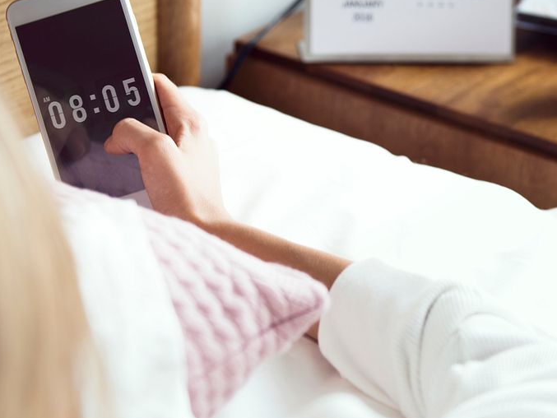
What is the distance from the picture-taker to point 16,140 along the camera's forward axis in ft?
0.91

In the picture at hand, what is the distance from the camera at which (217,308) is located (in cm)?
38

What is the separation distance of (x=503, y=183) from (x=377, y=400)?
471mm

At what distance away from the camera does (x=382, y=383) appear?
19.8 inches

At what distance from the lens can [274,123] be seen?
0.87 metres

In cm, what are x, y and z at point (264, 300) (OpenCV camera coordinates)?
(-1, 4, 40)

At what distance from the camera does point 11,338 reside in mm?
252

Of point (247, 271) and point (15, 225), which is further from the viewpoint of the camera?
point (247, 271)

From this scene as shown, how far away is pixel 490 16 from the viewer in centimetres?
103

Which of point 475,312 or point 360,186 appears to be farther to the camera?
point 360,186

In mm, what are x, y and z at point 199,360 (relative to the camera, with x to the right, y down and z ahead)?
(-35, 67, 372)

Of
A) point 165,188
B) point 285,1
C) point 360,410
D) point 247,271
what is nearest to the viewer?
point 360,410

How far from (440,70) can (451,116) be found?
103 millimetres

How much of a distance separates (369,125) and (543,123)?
207 mm

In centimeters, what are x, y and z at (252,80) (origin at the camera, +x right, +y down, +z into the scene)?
(-3, -17, 110)

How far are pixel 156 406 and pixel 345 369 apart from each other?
236mm

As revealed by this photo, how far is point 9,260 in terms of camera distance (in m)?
0.25

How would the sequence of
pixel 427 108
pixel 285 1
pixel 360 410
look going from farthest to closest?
pixel 285 1
pixel 427 108
pixel 360 410

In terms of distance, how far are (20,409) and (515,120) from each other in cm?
75

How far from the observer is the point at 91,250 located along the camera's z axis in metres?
0.34

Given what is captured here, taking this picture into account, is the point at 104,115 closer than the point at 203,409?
No

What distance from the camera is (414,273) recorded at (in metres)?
0.50

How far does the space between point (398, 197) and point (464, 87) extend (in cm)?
29
